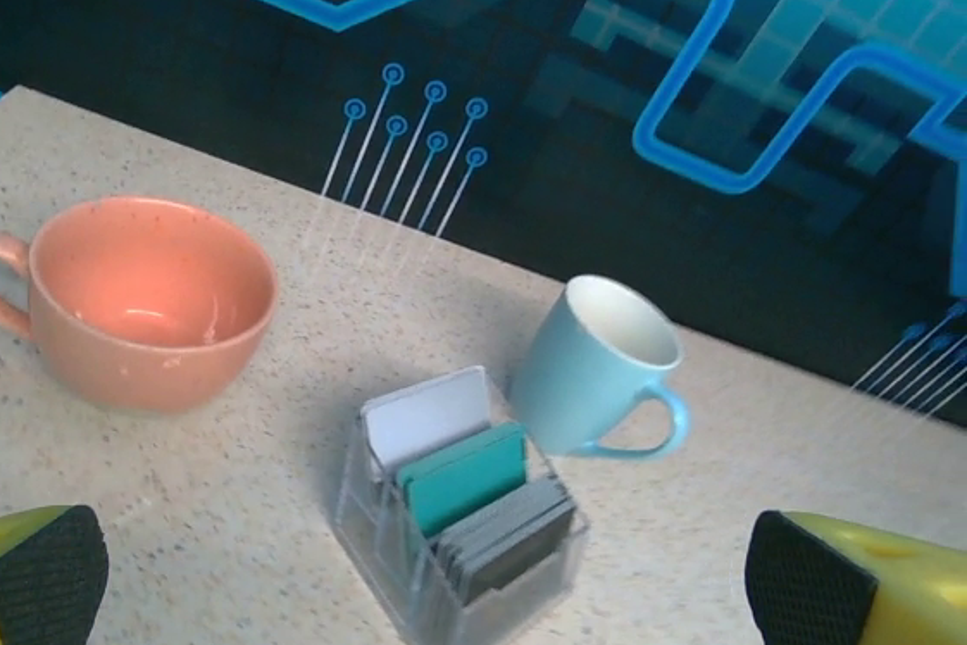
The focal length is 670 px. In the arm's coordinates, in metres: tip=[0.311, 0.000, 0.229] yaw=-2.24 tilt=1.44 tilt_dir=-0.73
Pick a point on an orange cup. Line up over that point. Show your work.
Orange cup: pixel (124, 300)
Where the gripper would land: below the picture
Gap right in the picture ~ -0.103 m
Gap up in the picture ~ 0.250 m
Picture right, in the arm's axes = (cos(yaw), sin(yaw)) = (cos(-2.24), sin(-2.24)) = (-0.620, -0.784)
Picture up, in the arm's axes = (-sin(yaw), cos(yaw)) = (0.784, -0.620)
Move = gap right * picture right + gap up * picture up = -0.103 * (-0.620, -0.784) + 0.250 * (0.784, -0.620) = (0.260, -0.074) m
Goal = tip + move = (0.311, 0.000) + (0.260, -0.074) = (0.571, -0.074) m
Distance to move = sqrt(0.260**2 + (-0.074)**2) = 0.270 m
Already lined up (within 0.02 m)? 0.270 >= 0.02, so no
